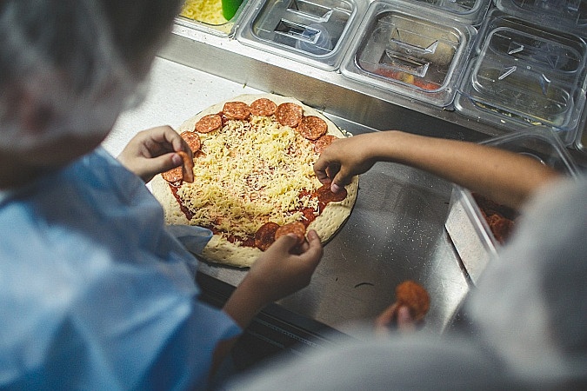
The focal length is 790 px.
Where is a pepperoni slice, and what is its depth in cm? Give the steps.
Location: (413, 298)
Edges: (401, 283), (425, 314)
Size in pixels = sqrt((425 - 401)^2 + (314 - 283)^2) = 39 px
Physical size ≈ 4.6 cm
Distance = focal length * physical size / size in pixels = 790 * 4.6 / 39 = 93.2 cm
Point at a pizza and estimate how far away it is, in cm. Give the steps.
Location: (255, 177)
Edges: (161, 203), (343, 135)
Size in pixels = sqrt((343 - 161)^2 + (203 - 135)^2) = 194 px
Physical size ≈ 29.3 cm
Distance = focal length * physical size / size in pixels = 790 * 29.3 / 194 = 119.3 cm
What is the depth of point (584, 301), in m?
0.66
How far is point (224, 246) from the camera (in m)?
1.13
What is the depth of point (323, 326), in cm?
110.7
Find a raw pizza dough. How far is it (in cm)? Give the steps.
Location: (220, 241)
Edges: (163, 205), (357, 182)
Size in pixels = sqrt((357 - 163)^2 + (205 - 182)^2) = 195 px
Physical size ≈ 28.9 cm
Distance = focal length * physical size / size in pixels = 790 * 28.9 / 195 = 117.1 cm
